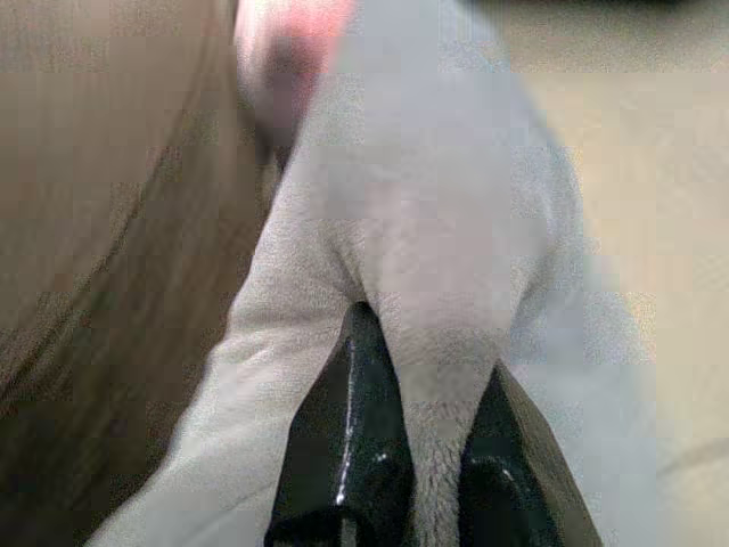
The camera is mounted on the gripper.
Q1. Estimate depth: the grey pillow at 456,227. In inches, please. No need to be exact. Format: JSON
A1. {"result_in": 3}

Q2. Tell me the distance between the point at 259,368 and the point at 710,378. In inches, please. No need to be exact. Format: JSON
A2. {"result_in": 19}

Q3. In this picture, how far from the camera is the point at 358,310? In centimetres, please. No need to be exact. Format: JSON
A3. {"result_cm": 8}

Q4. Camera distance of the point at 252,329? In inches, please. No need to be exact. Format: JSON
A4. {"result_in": 4}

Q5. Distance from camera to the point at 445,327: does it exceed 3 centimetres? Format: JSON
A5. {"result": true}

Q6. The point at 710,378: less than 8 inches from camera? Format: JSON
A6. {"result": false}

